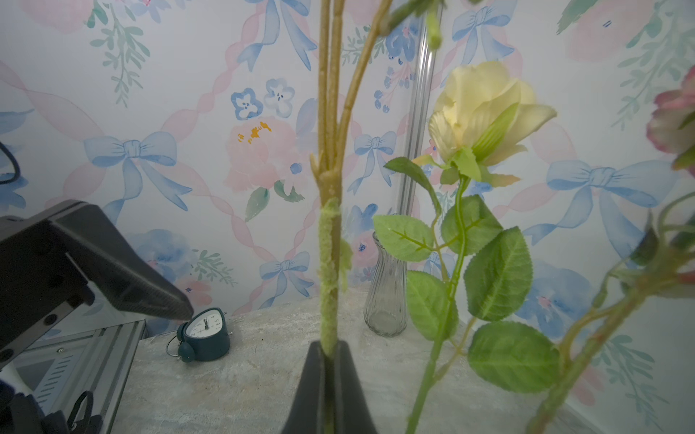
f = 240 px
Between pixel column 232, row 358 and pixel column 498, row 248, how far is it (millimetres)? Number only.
510
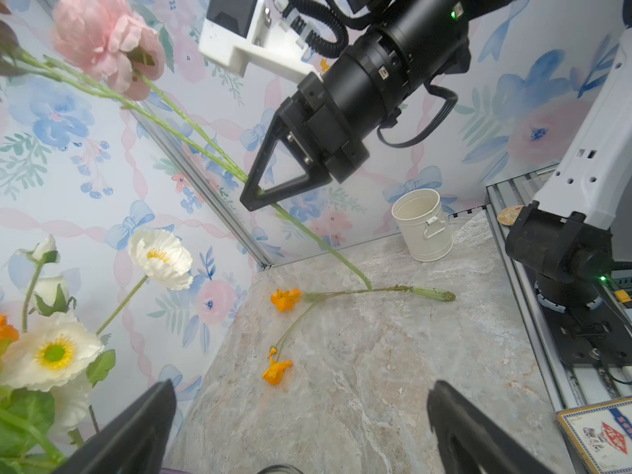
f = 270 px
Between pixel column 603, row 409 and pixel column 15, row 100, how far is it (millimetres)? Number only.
1058
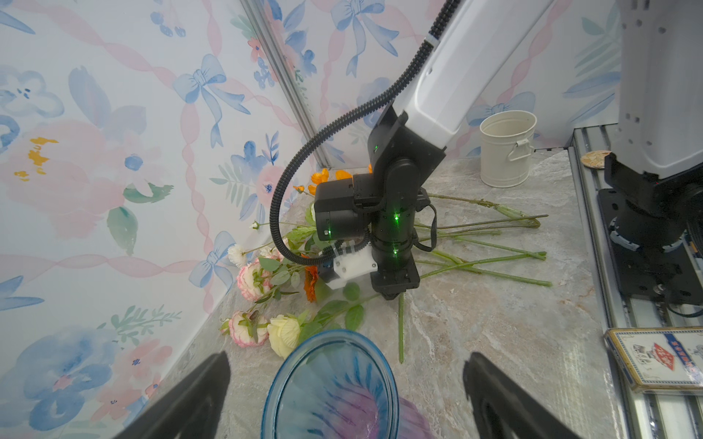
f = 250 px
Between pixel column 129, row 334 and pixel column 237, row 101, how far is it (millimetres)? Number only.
564
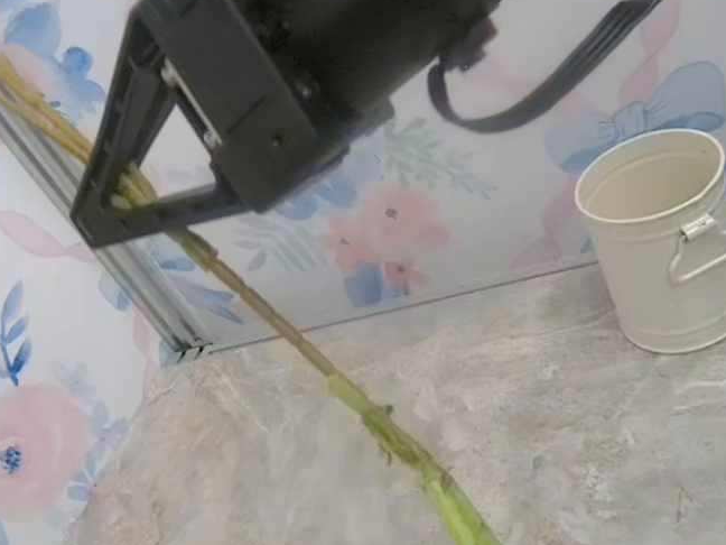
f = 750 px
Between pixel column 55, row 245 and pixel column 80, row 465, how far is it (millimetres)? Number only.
232
